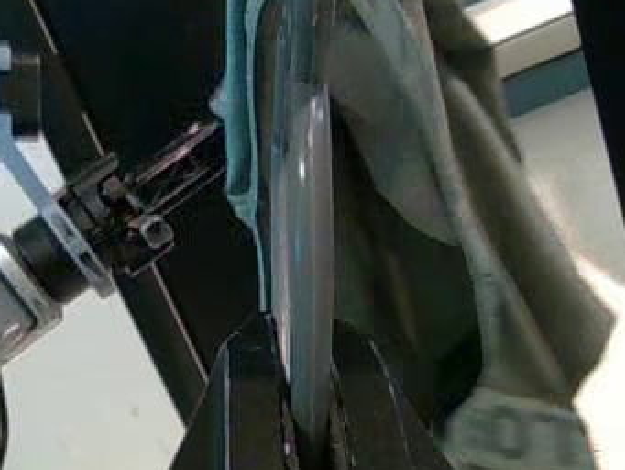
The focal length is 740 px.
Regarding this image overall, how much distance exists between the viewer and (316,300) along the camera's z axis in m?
0.08

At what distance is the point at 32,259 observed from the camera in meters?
0.36

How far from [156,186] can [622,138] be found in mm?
846

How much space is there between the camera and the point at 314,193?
80mm

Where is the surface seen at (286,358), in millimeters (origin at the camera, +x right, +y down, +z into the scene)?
(-3, 14, 85)

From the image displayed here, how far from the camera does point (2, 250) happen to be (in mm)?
350

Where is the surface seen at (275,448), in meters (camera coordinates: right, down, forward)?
(-0.004, 0.021, 0.073)

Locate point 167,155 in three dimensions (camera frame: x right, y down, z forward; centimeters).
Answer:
(-7.5, -4.1, 37.5)

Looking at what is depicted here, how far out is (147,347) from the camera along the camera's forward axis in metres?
0.99

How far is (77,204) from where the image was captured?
14.49 inches

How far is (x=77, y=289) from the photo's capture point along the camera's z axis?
0.37 m

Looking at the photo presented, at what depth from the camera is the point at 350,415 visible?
7.8cm

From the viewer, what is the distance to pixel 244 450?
0.07 metres
